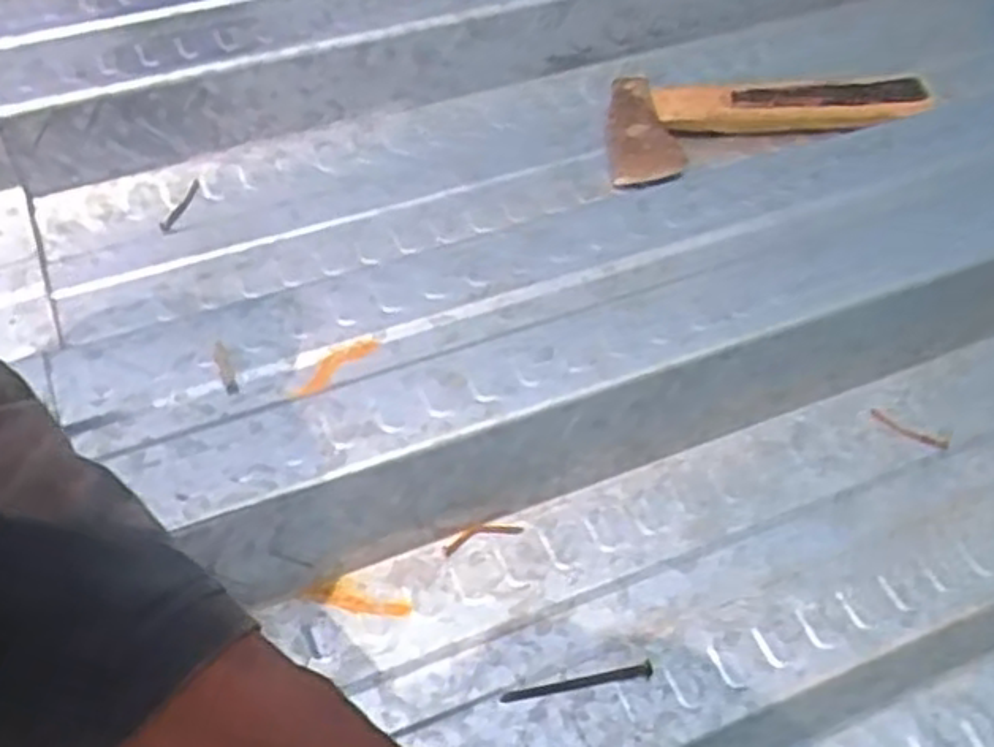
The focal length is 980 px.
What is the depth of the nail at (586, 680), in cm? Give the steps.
Edges: (499, 702), (652, 668)
Actual size ≈ 7.7 cm
Size in pixels = √((652 − 499)² + (702 − 668)²) = 157 px
Depth = focal length × actual size ÷ size in pixels = 980 × 7.7 ÷ 157 = 48.1 cm
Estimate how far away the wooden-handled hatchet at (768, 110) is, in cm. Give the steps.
Edges: (608, 108), (931, 106)
Actual size ≈ 23.1 cm
Size in pixels = √((931 − 608)² + (108 − 106)²) = 323 px
Depth = focal length × actual size ÷ size in pixels = 980 × 23.1 ÷ 323 = 70.1 cm
